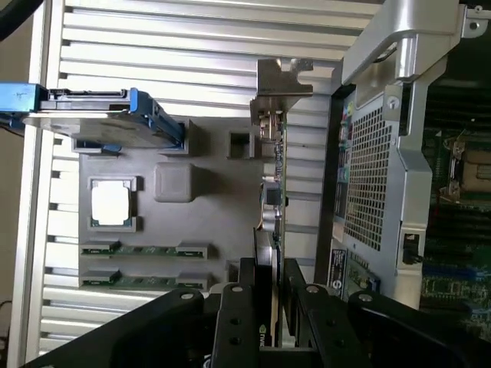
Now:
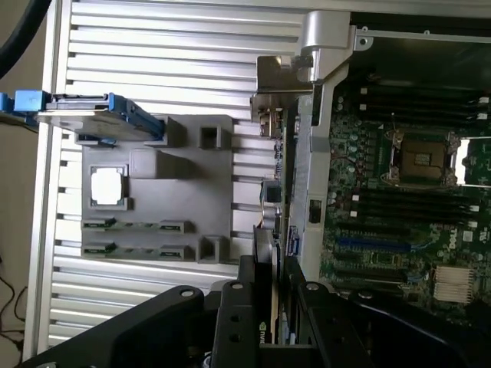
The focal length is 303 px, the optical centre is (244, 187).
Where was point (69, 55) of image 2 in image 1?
[63, 43]
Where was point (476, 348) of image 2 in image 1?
on the gripper
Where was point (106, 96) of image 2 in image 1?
[124, 92]
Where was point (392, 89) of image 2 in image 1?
[452, 90]
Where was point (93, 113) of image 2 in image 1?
[105, 115]
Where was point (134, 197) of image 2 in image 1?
[144, 216]
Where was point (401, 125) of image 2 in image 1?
[462, 132]
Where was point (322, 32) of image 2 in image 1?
[420, 13]
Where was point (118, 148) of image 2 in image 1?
[124, 156]
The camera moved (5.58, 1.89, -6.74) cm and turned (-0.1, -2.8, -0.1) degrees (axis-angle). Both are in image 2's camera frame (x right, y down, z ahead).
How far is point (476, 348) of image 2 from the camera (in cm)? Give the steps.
In image 1: it moves with the camera, so can't triangulate
Depth ≈ 7.7 cm
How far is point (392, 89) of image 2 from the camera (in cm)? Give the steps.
In image 1: (452, 90)
Lens distortion: small
Corrected for the turn = (452, 90) rotated by (0.1, 2.8, 0.1) degrees = (475, 86)
Shift in x = 475 - 392 = 83 px
Pixels from centre = 475 - 244 = 231 px
Depth = (focal length × move right - pixels from centre × move ahead) / shift = (303 × 5.58 - 231 × (-6.74)) / 83 = (1690.74 - (-1556.94)) / 83 = 3247.68 / 83 = 39.1 cm
